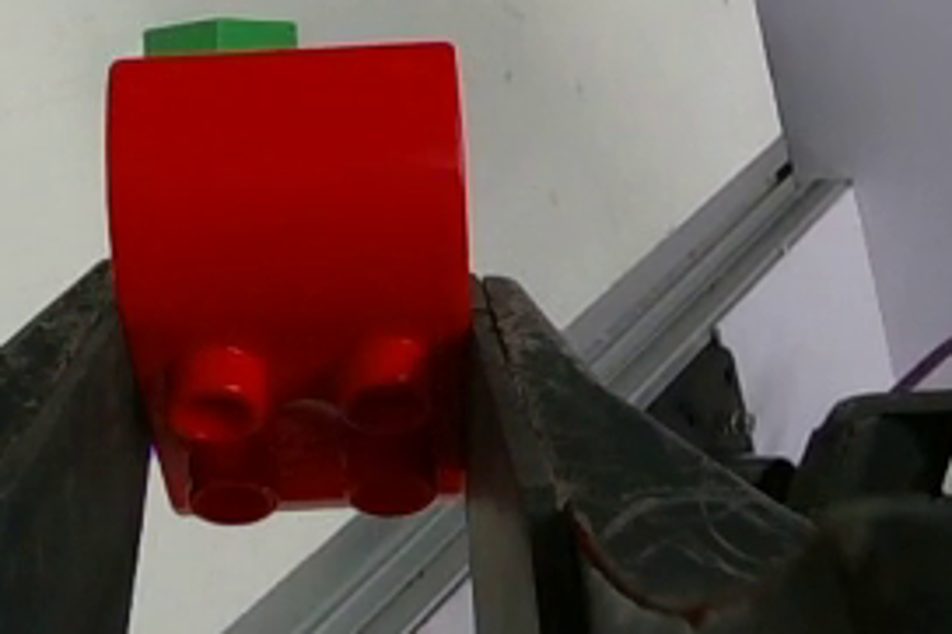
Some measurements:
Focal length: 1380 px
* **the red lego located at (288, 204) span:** 47 mm
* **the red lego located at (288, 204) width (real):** 33 mm
